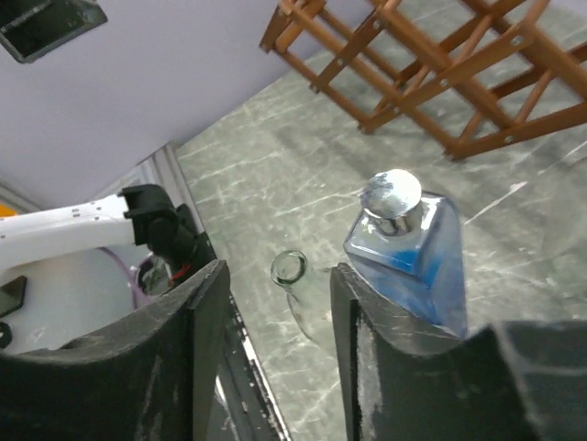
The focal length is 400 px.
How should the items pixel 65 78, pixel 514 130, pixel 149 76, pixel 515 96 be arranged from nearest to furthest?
pixel 514 130 < pixel 515 96 < pixel 65 78 < pixel 149 76

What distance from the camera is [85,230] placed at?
0.539 meters

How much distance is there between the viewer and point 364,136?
67.3cm

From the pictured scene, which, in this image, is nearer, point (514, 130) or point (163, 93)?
point (514, 130)

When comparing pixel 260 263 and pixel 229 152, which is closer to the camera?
pixel 260 263

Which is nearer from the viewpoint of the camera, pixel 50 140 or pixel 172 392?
pixel 172 392

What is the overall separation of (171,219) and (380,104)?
39.0 cm

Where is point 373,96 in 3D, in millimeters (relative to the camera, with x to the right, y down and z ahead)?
(144, -221, 712)

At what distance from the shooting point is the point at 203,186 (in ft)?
2.513

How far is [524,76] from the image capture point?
53.5 centimetres

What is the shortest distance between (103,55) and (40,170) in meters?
0.269

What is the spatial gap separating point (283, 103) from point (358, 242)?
0.596m

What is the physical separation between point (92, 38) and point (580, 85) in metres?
0.706

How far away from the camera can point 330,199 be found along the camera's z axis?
0.635 metres

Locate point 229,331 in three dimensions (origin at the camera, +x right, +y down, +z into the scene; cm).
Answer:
(-9.3, 16.2, 58.4)

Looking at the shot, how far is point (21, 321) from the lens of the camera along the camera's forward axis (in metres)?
0.766

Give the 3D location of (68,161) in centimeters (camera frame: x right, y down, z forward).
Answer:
(-45.5, -11.9, 80.0)

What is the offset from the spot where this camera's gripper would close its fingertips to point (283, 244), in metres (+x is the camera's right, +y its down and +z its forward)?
(-0.010, 0.020, 0.476)

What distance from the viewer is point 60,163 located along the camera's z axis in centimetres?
79.6

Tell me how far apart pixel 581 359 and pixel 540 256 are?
52.1 cm

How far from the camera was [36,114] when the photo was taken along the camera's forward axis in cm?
71.3

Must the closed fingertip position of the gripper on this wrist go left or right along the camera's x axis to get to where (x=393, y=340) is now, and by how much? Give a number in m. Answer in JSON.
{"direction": "right", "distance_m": 0.023}

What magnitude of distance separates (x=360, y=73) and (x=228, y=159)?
0.323 metres

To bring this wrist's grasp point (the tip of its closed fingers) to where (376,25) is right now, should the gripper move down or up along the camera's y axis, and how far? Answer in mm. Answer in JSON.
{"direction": "up", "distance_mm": 242}

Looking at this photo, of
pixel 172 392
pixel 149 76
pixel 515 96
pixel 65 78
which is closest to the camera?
pixel 172 392

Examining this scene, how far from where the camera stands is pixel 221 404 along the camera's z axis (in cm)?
52.8

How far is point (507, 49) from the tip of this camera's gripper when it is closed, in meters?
0.357
